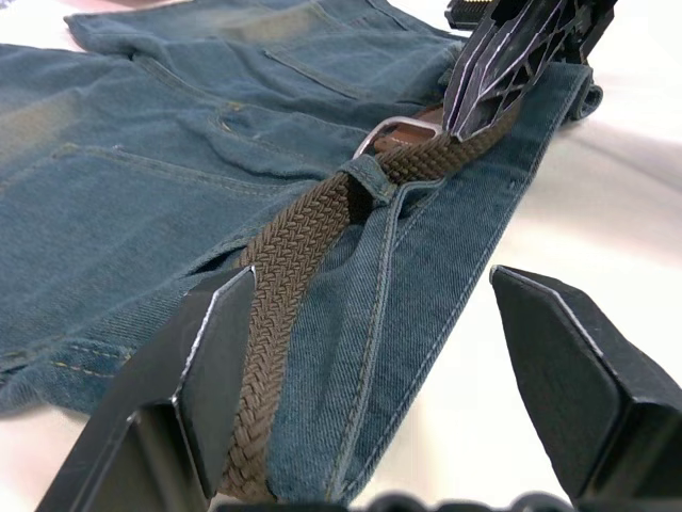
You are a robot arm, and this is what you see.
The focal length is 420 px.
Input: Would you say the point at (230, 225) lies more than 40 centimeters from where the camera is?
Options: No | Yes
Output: No
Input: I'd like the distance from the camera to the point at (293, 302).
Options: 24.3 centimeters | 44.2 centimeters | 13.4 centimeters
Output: 13.4 centimeters
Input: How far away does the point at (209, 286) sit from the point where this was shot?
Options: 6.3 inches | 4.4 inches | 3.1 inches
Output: 3.1 inches
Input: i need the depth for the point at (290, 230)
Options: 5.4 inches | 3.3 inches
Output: 5.4 inches
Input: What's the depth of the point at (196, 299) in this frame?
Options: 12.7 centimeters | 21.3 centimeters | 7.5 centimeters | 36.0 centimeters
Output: 7.5 centimeters
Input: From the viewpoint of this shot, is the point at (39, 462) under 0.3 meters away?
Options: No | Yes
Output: Yes
